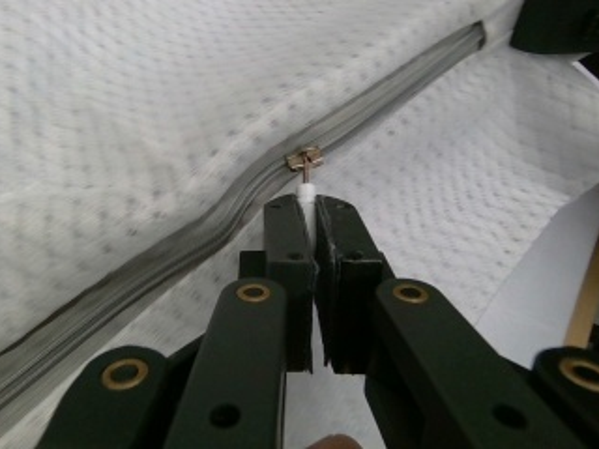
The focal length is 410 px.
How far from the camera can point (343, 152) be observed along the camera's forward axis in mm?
143

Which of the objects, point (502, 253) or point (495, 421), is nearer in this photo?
point (495, 421)

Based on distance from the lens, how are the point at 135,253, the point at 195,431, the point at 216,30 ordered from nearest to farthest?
the point at 195,431 → the point at 135,253 → the point at 216,30

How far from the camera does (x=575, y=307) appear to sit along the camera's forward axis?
6.84 inches

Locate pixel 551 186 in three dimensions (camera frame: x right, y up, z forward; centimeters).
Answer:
(10.7, 1.6, 18.1)

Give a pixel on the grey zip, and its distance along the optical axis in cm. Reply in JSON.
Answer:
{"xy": [148, 260], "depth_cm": 10.7}

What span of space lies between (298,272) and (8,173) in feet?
0.260

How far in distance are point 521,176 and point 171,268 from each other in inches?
5.92

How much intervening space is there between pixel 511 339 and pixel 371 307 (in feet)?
0.323

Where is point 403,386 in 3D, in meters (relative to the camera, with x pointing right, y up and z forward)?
(0.017, -0.027, 0.068)

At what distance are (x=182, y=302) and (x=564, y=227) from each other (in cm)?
18.1

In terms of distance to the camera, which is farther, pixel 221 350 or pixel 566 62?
pixel 566 62

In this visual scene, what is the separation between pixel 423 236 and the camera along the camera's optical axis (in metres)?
0.152

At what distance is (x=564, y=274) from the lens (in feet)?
0.593

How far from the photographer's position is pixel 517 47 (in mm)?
175

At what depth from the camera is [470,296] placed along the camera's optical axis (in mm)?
148

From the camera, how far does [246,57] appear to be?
0.482 ft

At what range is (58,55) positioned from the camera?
0.392 ft
